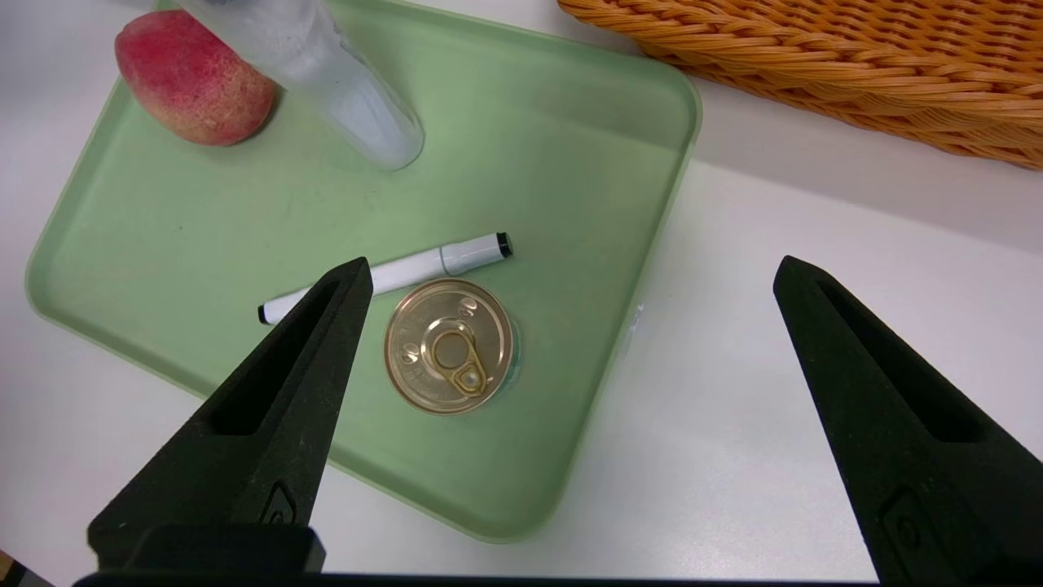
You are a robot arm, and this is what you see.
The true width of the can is 2.6 in.
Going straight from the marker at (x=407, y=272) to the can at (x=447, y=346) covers 2.2 in.
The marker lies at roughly 11.4 in from the camera.
